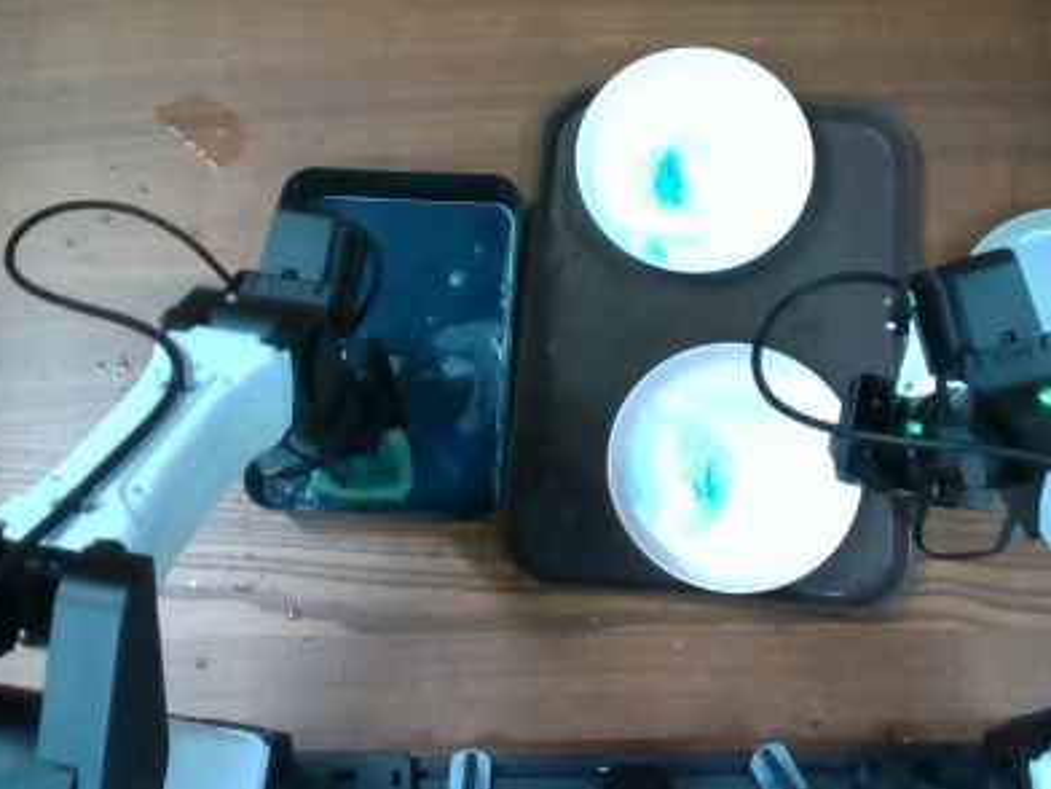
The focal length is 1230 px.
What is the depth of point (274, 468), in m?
0.797
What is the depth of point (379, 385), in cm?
80.7
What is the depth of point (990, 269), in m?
0.640
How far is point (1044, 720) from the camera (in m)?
0.714
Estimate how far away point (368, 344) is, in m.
0.814
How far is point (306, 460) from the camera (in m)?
0.797
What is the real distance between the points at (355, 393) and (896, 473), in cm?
34.0
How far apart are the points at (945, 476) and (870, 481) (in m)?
0.057
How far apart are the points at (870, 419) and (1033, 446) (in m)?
0.188
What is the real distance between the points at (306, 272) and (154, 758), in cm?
30.2
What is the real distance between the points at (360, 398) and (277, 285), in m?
0.120
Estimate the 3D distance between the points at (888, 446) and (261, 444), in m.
0.374
